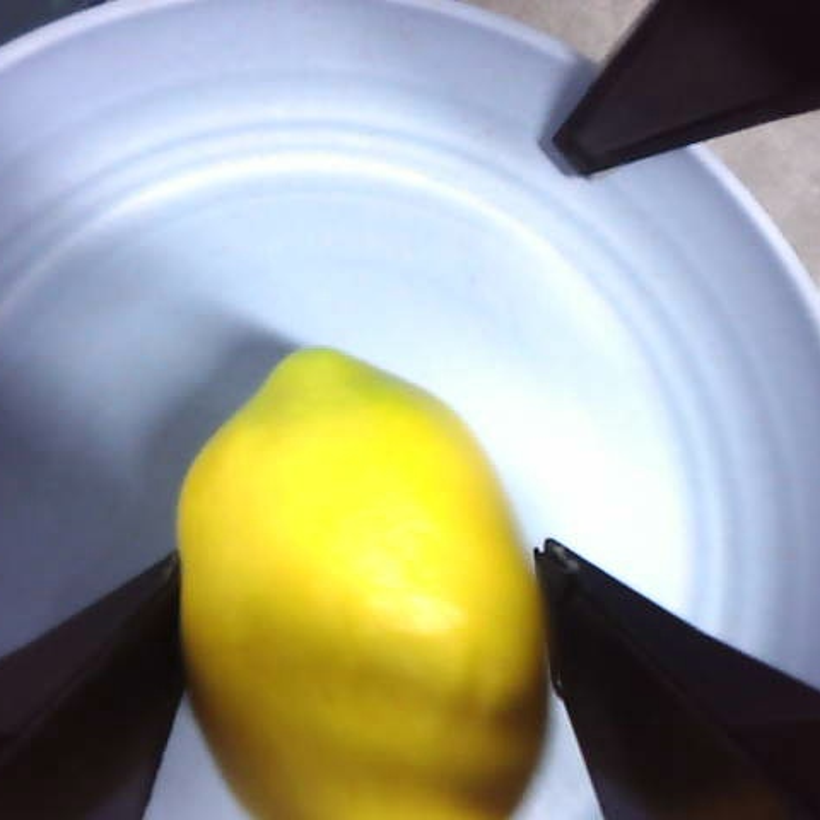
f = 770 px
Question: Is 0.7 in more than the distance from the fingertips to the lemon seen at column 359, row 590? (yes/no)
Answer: no

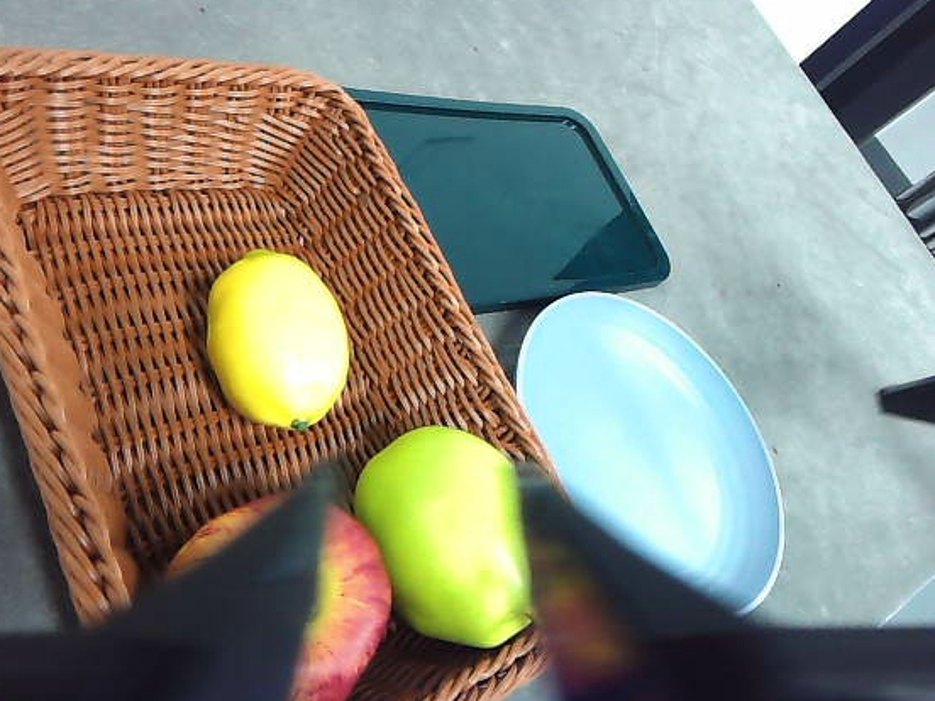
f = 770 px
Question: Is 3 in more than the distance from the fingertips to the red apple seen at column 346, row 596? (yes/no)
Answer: no

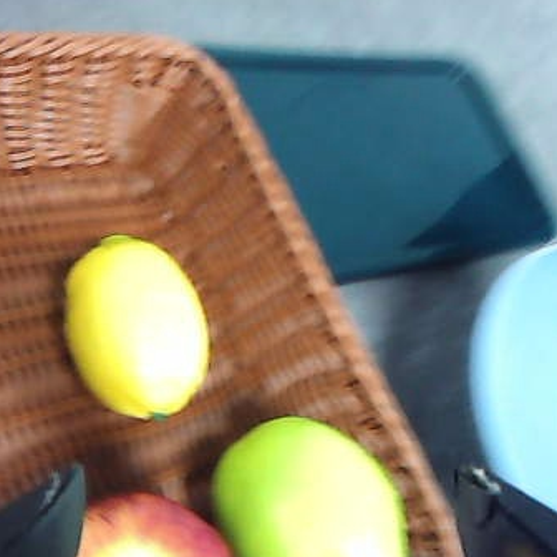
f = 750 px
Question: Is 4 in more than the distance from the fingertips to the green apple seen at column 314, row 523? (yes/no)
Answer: no

